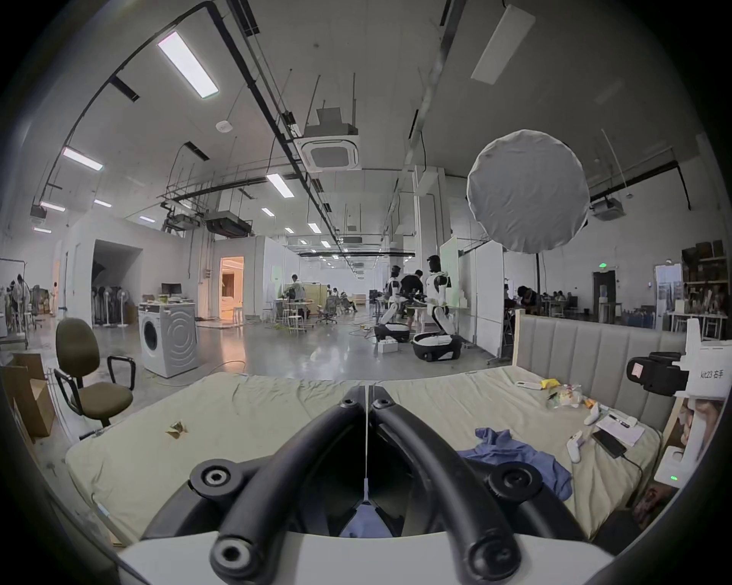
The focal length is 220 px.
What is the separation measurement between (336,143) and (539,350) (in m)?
3.56

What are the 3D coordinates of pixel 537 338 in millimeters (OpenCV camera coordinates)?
(1016, 266, 1013)

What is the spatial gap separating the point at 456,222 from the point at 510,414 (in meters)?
7.36

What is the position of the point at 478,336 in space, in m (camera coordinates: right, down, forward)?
(1.959, 0.747, 3.425)

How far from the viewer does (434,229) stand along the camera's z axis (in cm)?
624.8

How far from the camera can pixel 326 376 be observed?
2554 mm

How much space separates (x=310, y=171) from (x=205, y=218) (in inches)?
178.07

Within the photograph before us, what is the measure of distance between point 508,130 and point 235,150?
7390 mm

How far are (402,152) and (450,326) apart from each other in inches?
202.98

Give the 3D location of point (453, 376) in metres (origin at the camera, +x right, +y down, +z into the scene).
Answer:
(0.521, 0.499, 1.181)

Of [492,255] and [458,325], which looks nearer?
[492,255]

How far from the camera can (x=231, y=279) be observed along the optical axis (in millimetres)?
6855

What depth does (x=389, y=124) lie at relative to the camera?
14.286ft

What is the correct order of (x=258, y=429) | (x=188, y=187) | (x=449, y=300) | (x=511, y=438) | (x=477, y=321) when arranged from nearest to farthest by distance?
1. (x=511, y=438)
2. (x=258, y=429)
3. (x=477, y=321)
4. (x=449, y=300)
5. (x=188, y=187)

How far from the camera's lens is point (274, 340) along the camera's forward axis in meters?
4.46

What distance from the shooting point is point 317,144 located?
9.223ft

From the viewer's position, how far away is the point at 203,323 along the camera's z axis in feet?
17.88

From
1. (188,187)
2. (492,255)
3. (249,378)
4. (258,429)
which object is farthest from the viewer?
(188,187)

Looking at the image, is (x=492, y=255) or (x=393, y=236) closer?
(x=492, y=255)

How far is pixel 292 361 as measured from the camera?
312.8 cm

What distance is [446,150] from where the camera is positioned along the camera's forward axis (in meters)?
4.98

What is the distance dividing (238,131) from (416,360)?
6.69 m

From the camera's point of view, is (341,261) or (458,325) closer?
(458,325)
